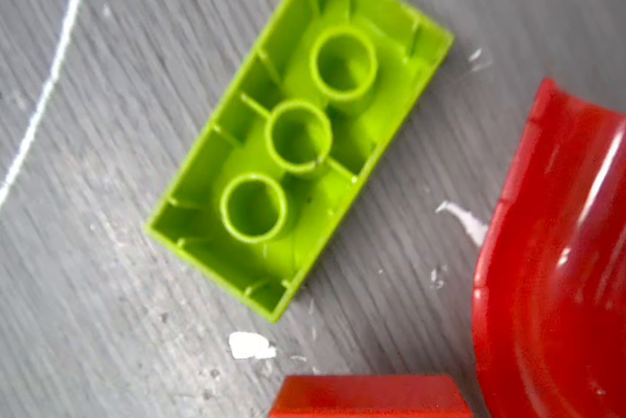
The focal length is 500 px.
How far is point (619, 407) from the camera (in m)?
0.10
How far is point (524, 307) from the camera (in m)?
0.11
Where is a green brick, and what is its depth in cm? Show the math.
Location: (342, 61)
Edge pixels: (229, 86), (369, 174)
Size in pixels = √((369 − 229)² + (174 − 86)²) = 165 px
True size ≈ 3.4 cm
Distance = focal length × true size ÷ size in pixels = 500 × 3.4 ÷ 165 = 10.3 cm
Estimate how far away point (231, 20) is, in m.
0.12
